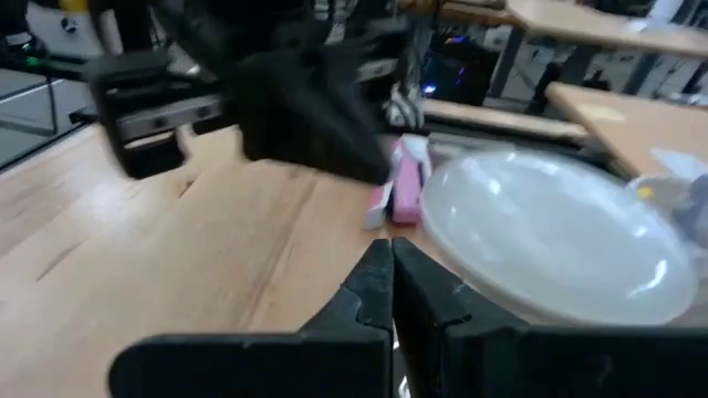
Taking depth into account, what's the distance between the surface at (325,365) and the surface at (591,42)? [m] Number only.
2.049

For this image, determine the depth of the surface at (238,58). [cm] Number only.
16.9

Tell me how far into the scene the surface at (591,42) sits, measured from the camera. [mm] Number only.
1614

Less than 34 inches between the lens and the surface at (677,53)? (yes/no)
No

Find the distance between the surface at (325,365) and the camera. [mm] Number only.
34

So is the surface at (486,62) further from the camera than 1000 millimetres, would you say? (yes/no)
Yes

